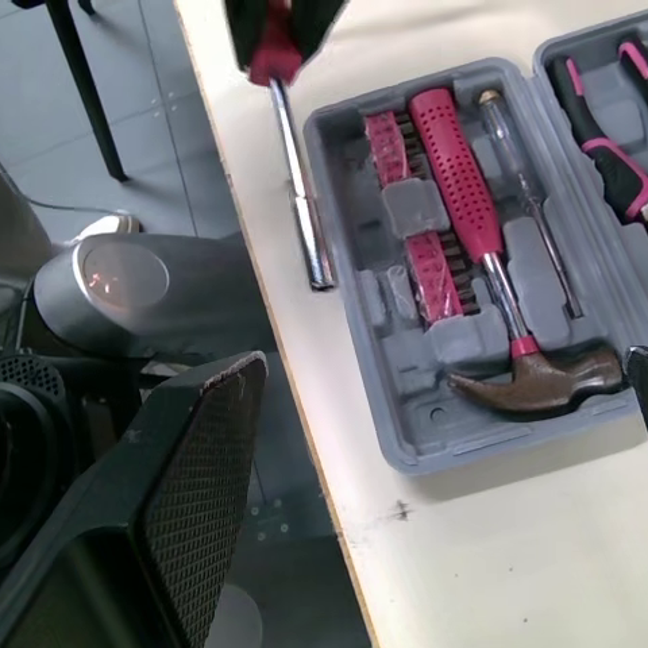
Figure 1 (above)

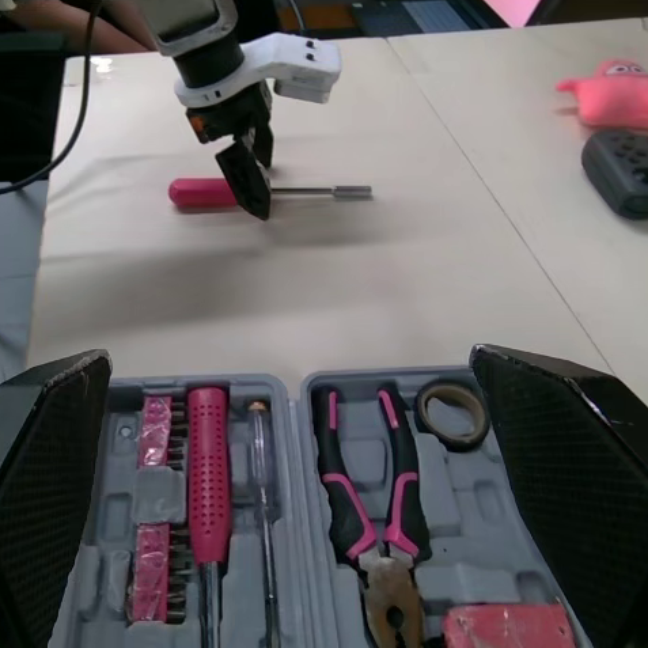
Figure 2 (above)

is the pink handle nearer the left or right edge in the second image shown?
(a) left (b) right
(a)
